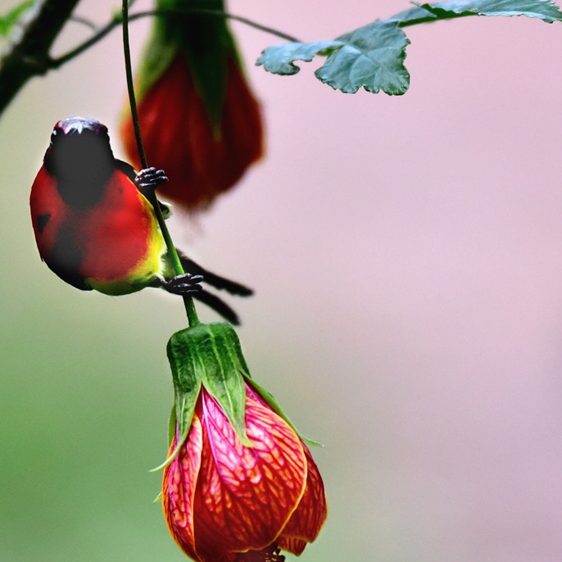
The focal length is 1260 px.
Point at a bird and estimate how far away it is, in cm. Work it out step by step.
Location: (110, 222)
Opposite edges: (44, 155), (233, 324)
Span in pixels = sqrt((233 - 44)^2 + (324 - 155)^2) = 254 px
Real span ≈ 4.6 cm
Distance from the camera = focal length * real span / span in pixels = 1260 * 4.6 / 254 = 22.8 cm
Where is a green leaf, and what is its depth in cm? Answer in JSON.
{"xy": [391, 43], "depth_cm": 28.1}
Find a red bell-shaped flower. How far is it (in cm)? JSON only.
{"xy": [236, 469], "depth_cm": 26.8}
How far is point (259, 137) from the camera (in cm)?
40.5
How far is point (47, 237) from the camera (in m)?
0.23
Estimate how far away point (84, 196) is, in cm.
22.7
